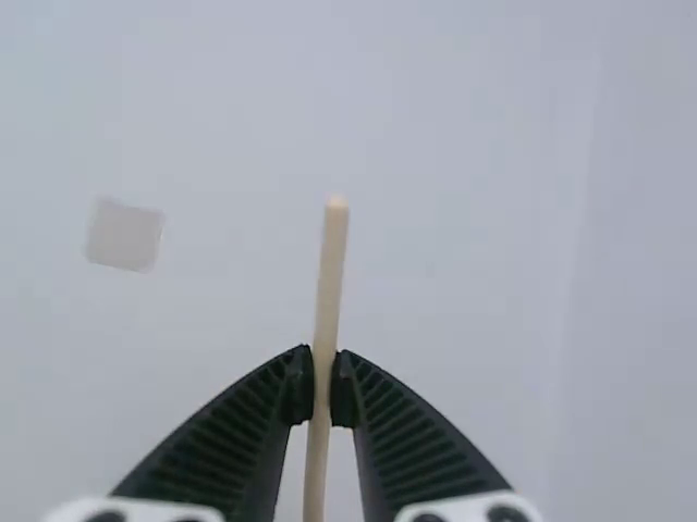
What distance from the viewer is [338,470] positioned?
499 millimetres

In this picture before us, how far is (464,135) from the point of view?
20.73 inches

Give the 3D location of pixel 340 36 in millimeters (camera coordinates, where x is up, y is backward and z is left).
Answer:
(225, -490, 17)

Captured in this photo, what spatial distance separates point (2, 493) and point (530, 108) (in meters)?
0.633

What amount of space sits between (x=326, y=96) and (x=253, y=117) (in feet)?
0.248

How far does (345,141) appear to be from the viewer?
19.50 inches

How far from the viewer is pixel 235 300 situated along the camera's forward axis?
1.535 feet

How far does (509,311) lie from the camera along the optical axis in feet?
1.825

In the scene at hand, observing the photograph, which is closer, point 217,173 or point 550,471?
point 217,173

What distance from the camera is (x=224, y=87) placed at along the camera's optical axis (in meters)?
0.464

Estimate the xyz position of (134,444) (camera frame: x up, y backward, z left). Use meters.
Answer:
(-0.167, -0.452, 0.204)

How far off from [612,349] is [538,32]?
0.354 m

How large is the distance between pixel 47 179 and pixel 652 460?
0.615 m

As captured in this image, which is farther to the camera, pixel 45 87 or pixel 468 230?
pixel 468 230

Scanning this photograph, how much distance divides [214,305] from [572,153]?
1.401 feet

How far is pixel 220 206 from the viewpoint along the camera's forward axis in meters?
0.465

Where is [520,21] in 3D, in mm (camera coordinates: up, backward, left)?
(262, -536, -177)

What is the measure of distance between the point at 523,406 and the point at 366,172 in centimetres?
32.6

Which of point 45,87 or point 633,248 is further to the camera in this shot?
point 633,248

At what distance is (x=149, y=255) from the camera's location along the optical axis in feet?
1.479

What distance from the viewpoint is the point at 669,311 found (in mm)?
482
